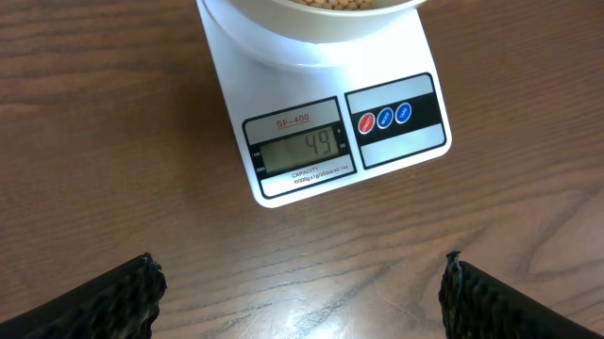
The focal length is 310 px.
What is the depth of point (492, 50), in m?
0.252
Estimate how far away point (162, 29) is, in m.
0.220
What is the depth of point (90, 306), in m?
0.069
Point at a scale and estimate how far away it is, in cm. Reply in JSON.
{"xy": [236, 65], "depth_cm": 20.1}
